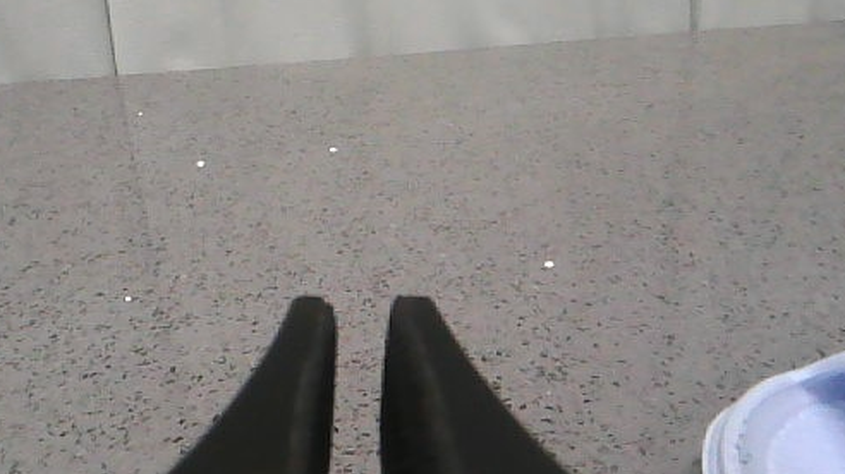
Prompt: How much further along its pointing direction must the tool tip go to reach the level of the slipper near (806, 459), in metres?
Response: 0.063 m

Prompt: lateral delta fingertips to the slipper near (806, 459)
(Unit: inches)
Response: right: 4.2 in

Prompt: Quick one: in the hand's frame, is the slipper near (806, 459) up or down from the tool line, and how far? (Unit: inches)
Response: down: 3.0 in

